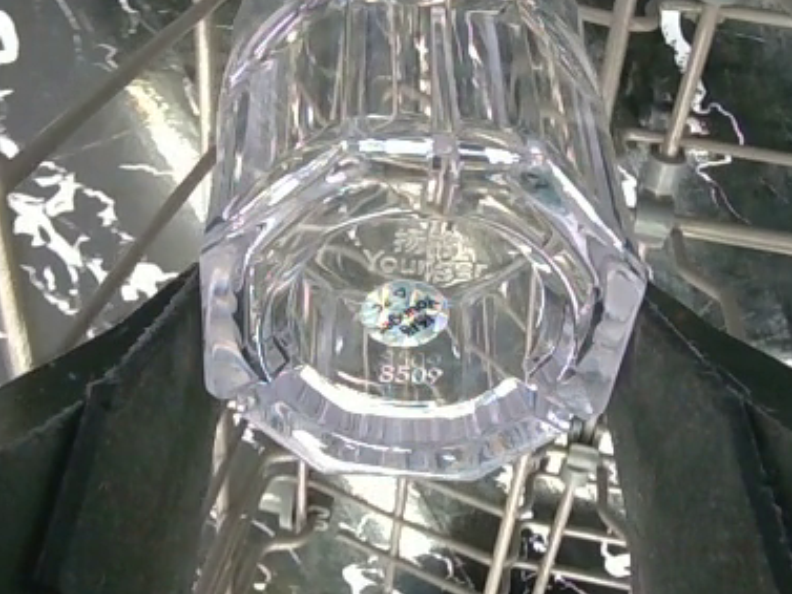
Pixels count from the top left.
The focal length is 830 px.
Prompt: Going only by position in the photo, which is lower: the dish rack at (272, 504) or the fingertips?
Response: the dish rack at (272, 504)

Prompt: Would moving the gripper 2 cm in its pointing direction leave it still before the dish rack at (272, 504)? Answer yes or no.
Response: yes

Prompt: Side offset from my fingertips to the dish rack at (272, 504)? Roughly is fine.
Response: 6 cm left

